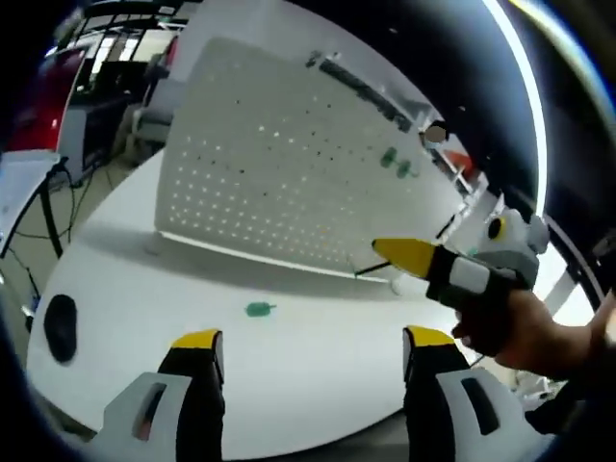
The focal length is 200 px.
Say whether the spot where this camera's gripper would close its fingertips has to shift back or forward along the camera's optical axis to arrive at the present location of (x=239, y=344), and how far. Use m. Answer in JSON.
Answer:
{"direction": "forward", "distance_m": 0.145}

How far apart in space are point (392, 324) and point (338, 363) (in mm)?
233

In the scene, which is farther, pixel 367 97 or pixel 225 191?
pixel 367 97

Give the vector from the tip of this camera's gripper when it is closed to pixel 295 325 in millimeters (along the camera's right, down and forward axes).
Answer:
(-25, 116, 228)

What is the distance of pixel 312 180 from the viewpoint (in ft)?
1.155

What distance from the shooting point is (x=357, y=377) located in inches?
12.18

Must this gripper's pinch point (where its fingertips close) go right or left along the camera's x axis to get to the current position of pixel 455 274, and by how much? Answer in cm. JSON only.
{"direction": "right", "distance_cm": 10.8}

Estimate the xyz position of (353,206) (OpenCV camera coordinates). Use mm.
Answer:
(87, -60, 411)

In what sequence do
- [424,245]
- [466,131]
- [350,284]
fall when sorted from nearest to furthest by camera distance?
1. [424,245]
2. [350,284]
3. [466,131]

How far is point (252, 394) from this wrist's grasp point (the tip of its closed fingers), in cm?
20.6

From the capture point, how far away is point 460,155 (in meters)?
3.227

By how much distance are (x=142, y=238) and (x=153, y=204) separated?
120 millimetres

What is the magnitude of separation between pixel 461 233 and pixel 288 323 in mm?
5222

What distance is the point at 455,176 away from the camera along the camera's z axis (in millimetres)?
2973

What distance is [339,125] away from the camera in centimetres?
29.7

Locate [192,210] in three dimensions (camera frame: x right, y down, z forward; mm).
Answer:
(-213, -46, 326)

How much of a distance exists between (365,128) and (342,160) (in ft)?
0.234

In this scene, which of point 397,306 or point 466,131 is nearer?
point 397,306

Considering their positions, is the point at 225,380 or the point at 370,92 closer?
the point at 225,380

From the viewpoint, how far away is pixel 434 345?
7.7cm

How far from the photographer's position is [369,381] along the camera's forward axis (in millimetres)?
309

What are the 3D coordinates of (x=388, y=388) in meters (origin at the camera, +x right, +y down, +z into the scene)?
(0.157, 0.309, 0.308)

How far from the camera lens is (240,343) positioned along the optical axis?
0.271 meters

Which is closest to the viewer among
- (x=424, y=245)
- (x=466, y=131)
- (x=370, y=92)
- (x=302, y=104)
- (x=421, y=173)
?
(x=424, y=245)

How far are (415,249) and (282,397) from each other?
0.270 meters

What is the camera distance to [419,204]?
1.501ft

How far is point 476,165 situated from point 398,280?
4.759m
